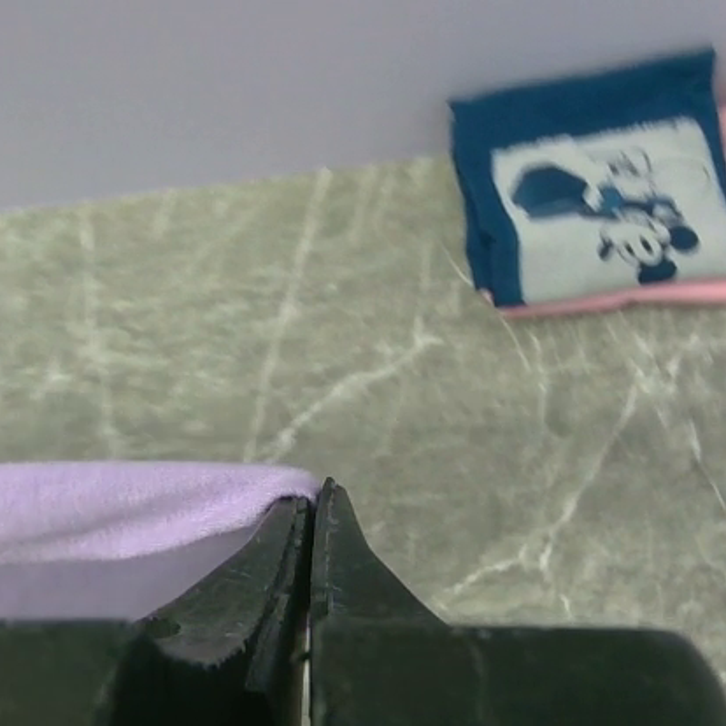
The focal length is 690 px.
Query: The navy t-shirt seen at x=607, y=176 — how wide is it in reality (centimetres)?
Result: Probably around 21.7 cm.
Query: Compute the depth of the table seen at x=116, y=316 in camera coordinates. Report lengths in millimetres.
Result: Maybe 622 mm.
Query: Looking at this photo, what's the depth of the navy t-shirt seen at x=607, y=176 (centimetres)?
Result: It's 54.5 cm away.
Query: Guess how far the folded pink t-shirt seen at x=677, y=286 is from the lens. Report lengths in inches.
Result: 20.8 in or so.
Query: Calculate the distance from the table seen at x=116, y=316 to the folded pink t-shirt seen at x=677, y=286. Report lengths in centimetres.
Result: Estimated: 47.2 cm.
